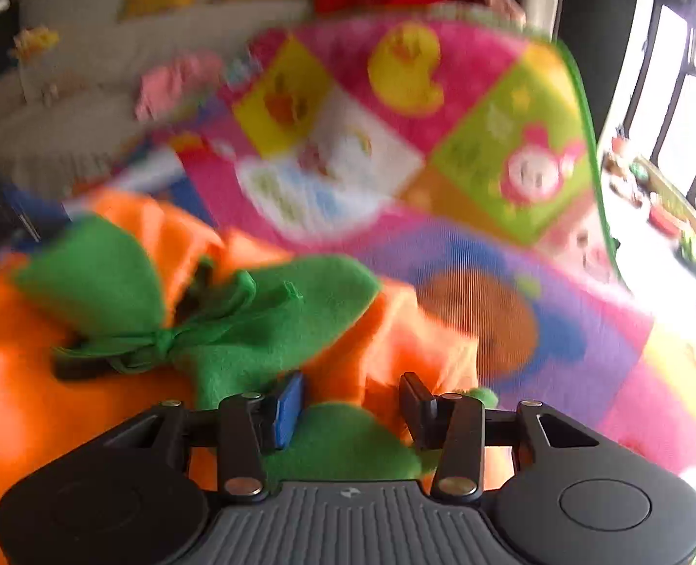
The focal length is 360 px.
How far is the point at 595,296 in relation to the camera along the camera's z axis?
239 mm

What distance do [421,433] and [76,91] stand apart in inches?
68.41

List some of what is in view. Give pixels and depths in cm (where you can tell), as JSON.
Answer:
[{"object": "railing", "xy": [675, 101]}, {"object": "colourful cartoon play mat", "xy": [443, 111], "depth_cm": 42.4}]

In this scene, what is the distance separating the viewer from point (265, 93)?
1.997 ft

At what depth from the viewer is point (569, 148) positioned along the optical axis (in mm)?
390

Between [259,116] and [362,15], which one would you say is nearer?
[362,15]

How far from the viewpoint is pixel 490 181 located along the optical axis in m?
0.455

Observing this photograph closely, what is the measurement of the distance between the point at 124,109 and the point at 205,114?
1.128 ft

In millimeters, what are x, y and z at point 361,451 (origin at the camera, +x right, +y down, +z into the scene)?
(4, 51, 101)

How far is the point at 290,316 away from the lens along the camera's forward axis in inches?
5.38

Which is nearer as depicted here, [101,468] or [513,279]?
[101,468]

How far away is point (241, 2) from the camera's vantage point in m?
0.913

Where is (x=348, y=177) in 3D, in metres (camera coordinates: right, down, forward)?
(0.000, -0.156, 0.522)

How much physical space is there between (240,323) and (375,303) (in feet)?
0.177

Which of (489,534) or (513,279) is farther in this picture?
(513,279)

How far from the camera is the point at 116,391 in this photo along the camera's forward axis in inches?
5.81

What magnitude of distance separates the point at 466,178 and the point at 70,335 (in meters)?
0.474

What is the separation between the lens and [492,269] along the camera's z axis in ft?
0.820
